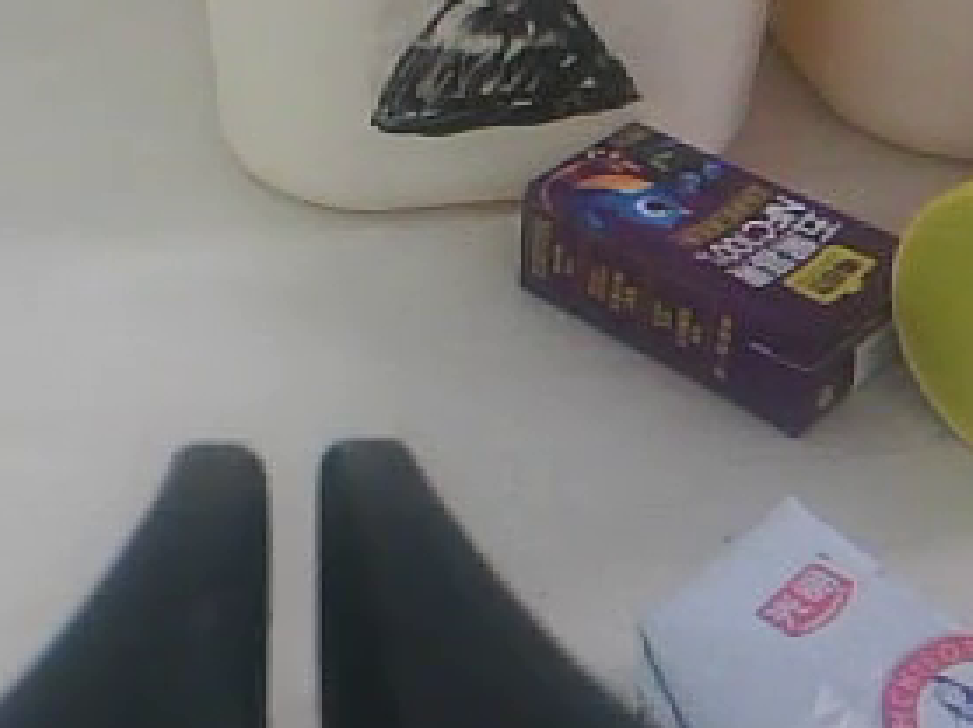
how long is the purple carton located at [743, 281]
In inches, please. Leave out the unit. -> 3.7
